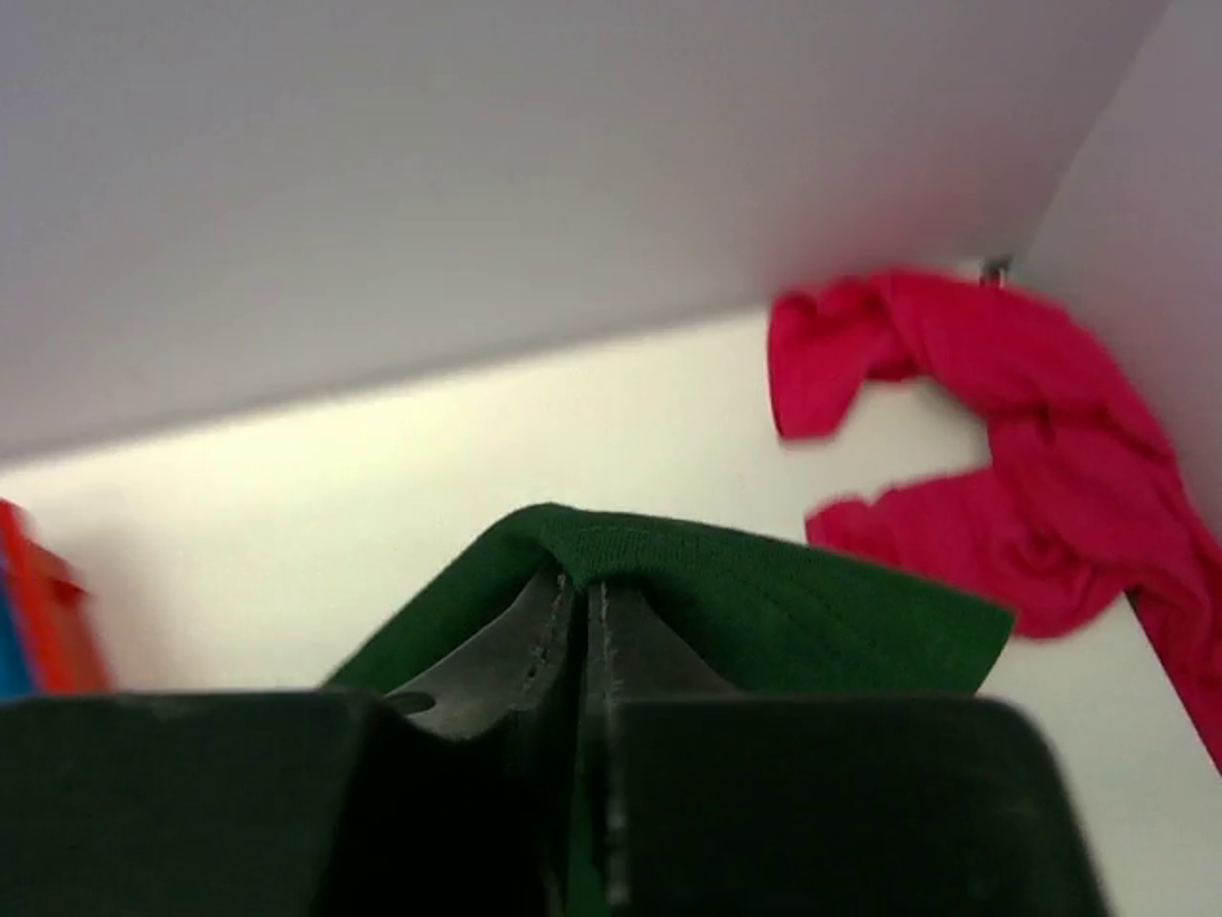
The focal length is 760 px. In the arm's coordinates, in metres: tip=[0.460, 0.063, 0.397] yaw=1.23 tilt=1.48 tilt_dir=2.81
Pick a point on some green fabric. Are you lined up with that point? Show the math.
Green fabric: at (783, 616)
Going straight down, the gripper lands at: (588, 561)
Gap right in the picture ~ 0.036 m
Gap up in the picture ~ -0.013 m
Picture right, in the arm's axes = (cos(yaw), sin(yaw)) = (cos(1.23), sin(1.23)) = (0.334, 0.942)
Picture up, in the arm's axes = (-sin(yaw), cos(yaw)) = (-0.942, 0.334)
Move = gap right * picture right + gap up * picture up = 0.036 * (0.334, 0.942) + (-0.013) * (-0.942, 0.334) = (0.024, 0.030) m
Goal = tip + move = (0.460, 0.063) + (0.024, 0.030) = (0.484, 0.093) m
Length of the move = sqrt(0.024**2 + 0.030**2) = 0.038 m
Lined up (within 0.02 m)? 0.038 >= 0.02, so no
